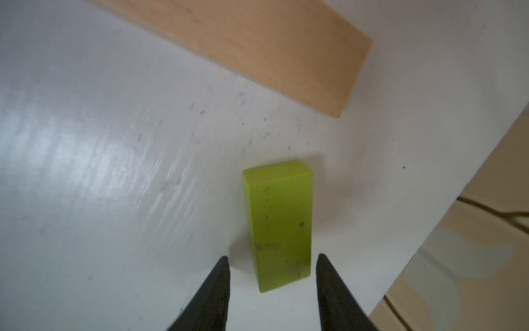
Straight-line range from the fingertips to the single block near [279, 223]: three centimetres.
